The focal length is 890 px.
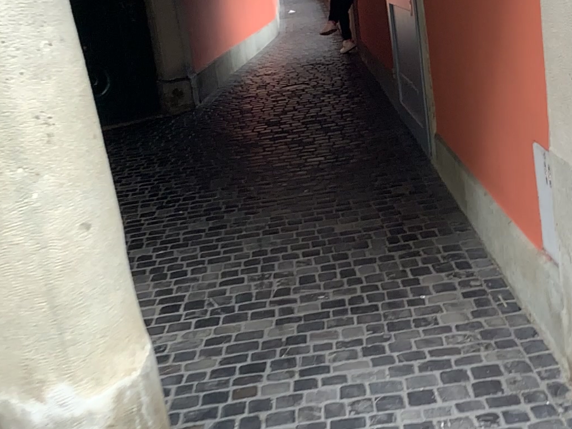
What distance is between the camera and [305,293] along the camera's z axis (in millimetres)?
3726

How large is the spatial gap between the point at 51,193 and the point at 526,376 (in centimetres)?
158

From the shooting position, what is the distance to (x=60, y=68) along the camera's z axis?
2.21 meters

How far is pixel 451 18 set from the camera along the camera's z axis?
4.11 metres

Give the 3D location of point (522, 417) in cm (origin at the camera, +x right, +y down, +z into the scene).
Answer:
(71, 61, 264)

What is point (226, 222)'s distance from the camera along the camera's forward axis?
4724mm

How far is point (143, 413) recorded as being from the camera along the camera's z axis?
8.21 feet

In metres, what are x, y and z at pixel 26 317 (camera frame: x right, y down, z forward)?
(-0.64, 0.26, 2.32)

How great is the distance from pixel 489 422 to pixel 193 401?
0.99 m

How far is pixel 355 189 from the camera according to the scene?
16.2ft

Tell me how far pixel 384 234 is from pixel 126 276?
203 centimetres

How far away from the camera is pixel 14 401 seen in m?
2.48

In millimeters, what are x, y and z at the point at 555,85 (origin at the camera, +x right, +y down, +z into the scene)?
(740, -355, 2373)

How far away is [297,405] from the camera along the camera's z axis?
293 cm

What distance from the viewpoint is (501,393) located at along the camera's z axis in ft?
9.13
